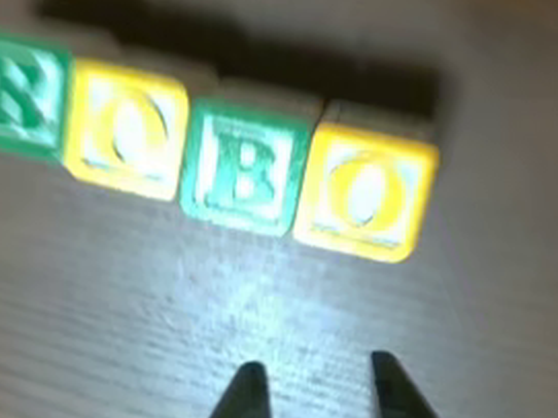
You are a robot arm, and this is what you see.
Is the green block located at (246, 165)'s center x pixel coordinate greater than the yellow cube located at (369, 165)'s?

no

To swap the places of the green block located at (246, 165) and the yellow cube located at (369, 165), which way in the image must the green block located at (246, 165) move, right or left?

right

